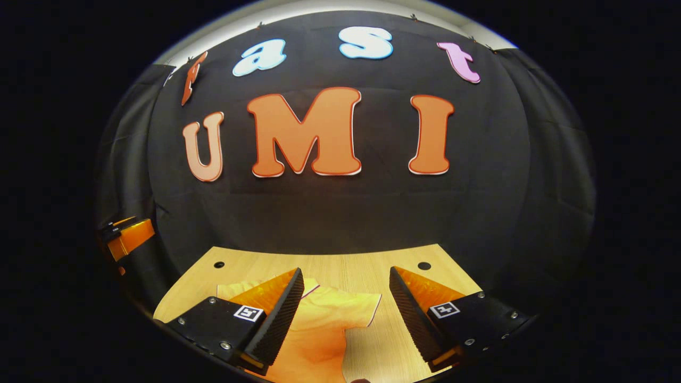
From the lens, the table at pixel (330, 266) is about 60.8cm away.
Measured point to point, the table at pixel (330, 266) and the point at (211, 277) are 49.3cm apart.
The camera is separated from the point at (462, 254) by 68.9cm.
The estimated depth of the point at (403, 215) from the camera is 59.3cm.
Measured point to point, the point at (462, 254) and the point at (195, 224) are 133.6cm apart.
The distance from the camera to the point at (195, 224) comes out to 56.6cm.
Measured from the camera, the point at (289, 117) is 45.4cm away.
The distance between the lens and the point at (403, 181) is 53.3cm.
